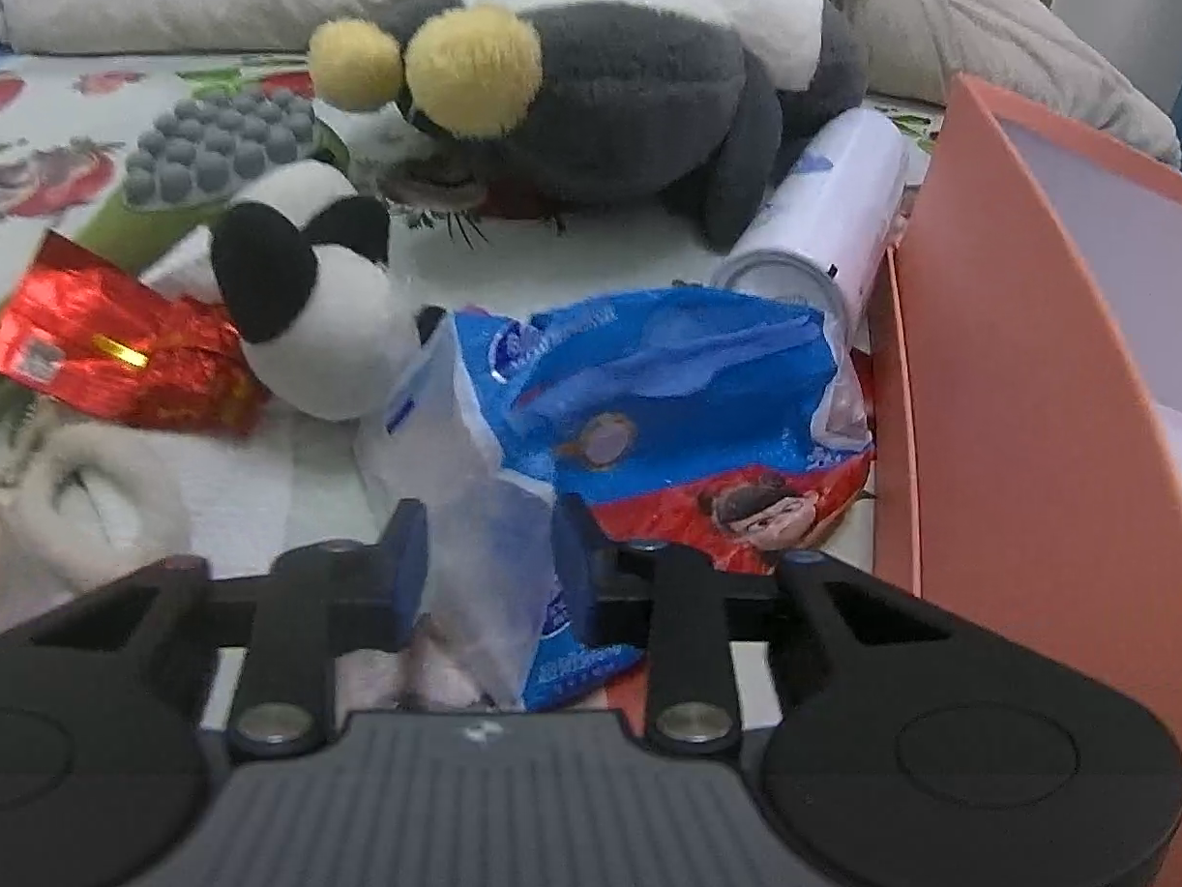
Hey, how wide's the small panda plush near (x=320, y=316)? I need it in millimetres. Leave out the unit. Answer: 68
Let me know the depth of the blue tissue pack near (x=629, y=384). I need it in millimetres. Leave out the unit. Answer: 182
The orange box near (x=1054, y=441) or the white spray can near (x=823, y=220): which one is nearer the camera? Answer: orange box
